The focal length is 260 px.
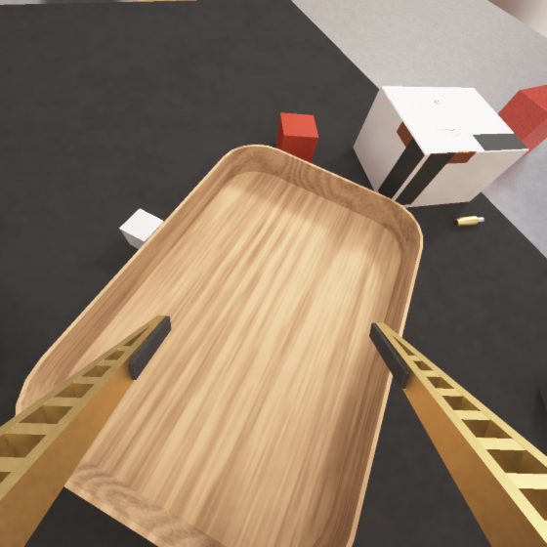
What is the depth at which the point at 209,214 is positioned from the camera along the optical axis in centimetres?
23.2

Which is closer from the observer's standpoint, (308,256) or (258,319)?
(258,319)

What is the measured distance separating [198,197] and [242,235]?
47mm

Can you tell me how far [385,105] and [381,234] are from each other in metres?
0.12

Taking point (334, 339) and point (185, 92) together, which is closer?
point (334, 339)

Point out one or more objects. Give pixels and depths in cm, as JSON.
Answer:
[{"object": "box", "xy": [434, 145], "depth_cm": 21.3}, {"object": "plug", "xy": [468, 221], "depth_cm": 26.2}, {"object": "tray", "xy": [247, 358], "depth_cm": 18.1}, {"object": "block", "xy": [140, 228], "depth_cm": 19.5}]

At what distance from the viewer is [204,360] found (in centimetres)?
17.7

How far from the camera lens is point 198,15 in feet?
1.32

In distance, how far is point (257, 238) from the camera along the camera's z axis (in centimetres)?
22.7

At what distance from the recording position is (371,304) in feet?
0.70

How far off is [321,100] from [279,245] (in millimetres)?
240

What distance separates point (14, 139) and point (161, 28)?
0.27 m

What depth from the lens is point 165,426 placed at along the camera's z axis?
15.8 cm

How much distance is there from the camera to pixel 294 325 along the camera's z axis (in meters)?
0.20

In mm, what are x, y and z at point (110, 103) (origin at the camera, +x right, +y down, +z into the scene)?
(-179, -188, 286)

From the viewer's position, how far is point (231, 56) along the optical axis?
0.36 meters

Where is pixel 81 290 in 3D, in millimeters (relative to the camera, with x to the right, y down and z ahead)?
(-141, 13, 191)

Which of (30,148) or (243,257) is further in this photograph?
(30,148)
